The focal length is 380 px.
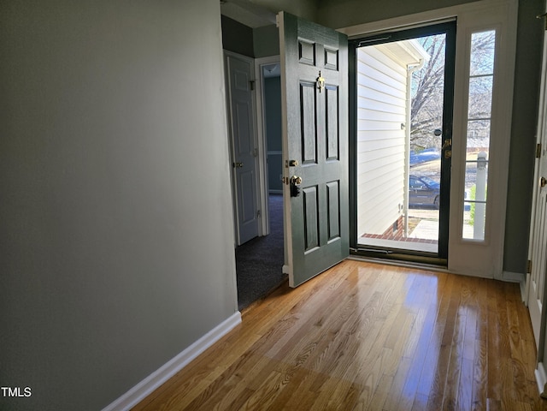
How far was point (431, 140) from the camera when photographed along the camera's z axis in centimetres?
624

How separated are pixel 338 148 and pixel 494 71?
1341mm

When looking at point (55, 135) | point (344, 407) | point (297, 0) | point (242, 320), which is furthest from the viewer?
point (297, 0)

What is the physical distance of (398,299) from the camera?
2.90 metres

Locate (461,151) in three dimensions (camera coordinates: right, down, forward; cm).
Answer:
(156, -45, 317)

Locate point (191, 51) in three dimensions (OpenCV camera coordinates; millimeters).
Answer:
(-459, -854, 2131)

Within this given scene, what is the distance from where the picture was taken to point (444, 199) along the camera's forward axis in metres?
3.36

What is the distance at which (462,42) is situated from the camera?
9.98 ft

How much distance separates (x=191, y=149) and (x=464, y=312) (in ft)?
7.00

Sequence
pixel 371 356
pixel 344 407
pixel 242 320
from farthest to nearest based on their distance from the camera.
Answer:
pixel 242 320, pixel 371 356, pixel 344 407

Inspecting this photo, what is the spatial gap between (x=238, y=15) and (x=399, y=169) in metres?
3.41

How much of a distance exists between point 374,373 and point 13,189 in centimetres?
186

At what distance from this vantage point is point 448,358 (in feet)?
6.98

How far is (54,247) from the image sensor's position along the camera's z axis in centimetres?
149

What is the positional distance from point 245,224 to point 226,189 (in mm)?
2153

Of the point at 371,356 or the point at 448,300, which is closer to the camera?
the point at 371,356

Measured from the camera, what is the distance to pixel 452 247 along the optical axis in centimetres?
334

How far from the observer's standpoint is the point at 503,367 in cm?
202

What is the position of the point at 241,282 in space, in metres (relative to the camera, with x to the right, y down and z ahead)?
(-0.28, 0.67, 3.30)

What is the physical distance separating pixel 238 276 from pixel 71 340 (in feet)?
6.36

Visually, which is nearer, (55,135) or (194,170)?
(55,135)

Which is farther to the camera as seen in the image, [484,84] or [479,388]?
[484,84]

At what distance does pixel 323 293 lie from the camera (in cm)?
306
